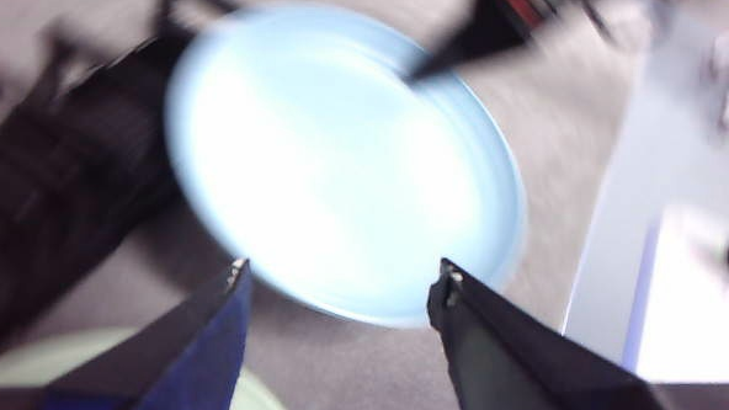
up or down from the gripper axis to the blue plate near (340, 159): down
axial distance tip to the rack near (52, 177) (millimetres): 146
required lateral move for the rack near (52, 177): left
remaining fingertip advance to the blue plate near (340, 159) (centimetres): 22
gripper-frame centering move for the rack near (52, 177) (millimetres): left by 146; down by 32
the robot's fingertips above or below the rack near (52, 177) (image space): below
